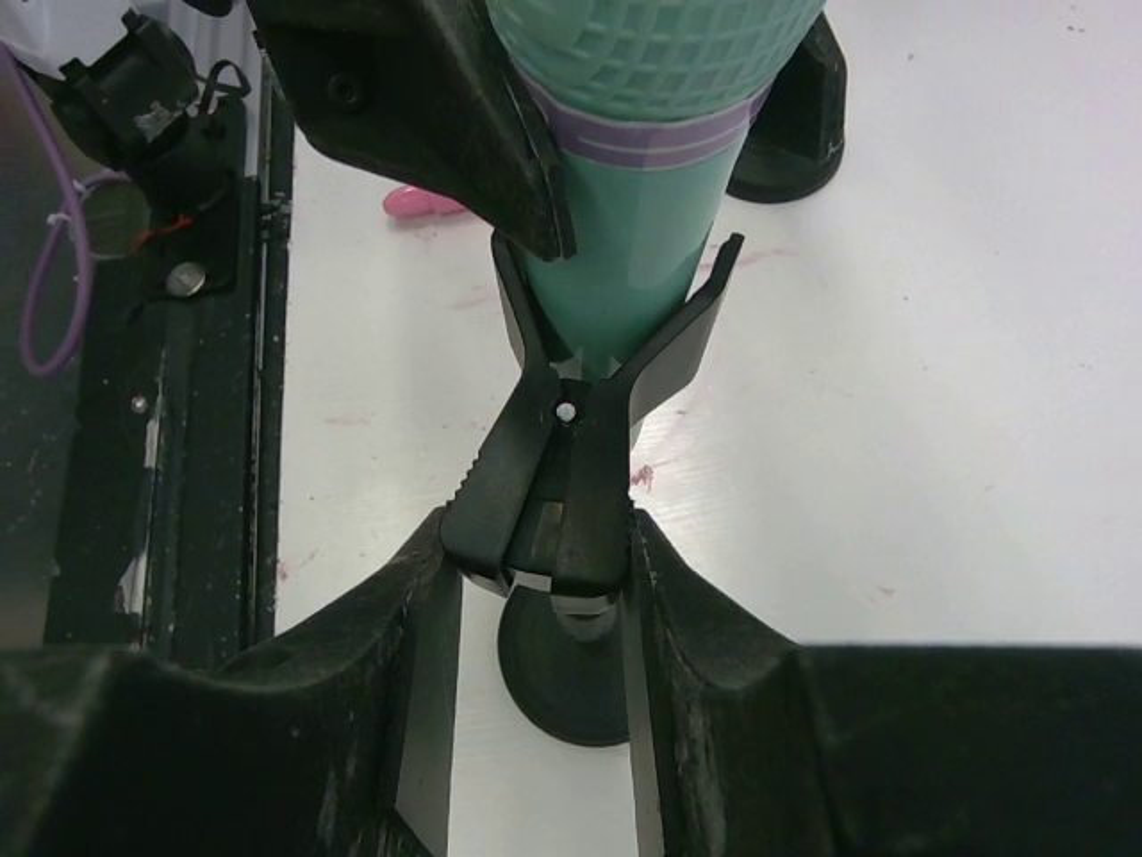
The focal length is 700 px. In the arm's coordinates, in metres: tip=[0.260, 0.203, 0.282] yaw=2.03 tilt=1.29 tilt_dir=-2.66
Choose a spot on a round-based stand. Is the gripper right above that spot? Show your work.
Round-based stand: pixel (561, 668)
Spot straight below the gripper: (547, 525)
Gap right in the picture ≈ -0.021 m
Gap up in the picture ≈ -0.004 m
Picture right, in the arm's axes = (cos(yaw), sin(yaw)) = (cos(2.03), sin(2.03)) = (-0.443, 0.896)
Picture up, in the arm's axes = (-sin(yaw), cos(yaw)) = (-0.896, -0.443)
Move = gap right × picture right + gap up × picture up = -0.021 × (-0.443, 0.896) + (-0.004) × (-0.896, -0.443) = (0.013, -0.017) m
Goal = tip + move = (0.260, 0.203) + (0.013, -0.017) = (0.273, 0.186) m
Length of the move = √(0.013² + (-0.017)²) = 0.021 m
Lined up (within 0.02 m)? 0.021 ≥ 0.02, so no
